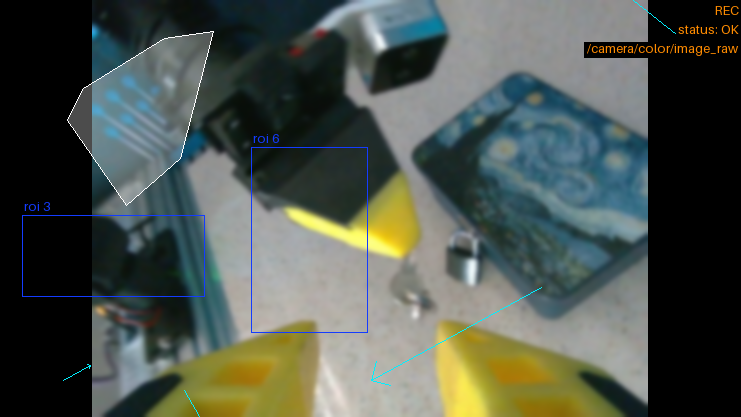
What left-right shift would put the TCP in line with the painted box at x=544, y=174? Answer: 12.5 cm to the right
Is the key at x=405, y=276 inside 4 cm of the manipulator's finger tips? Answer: nope
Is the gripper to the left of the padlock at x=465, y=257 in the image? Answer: yep
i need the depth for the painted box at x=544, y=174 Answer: 24.9 cm
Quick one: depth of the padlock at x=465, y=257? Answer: 29.1 cm
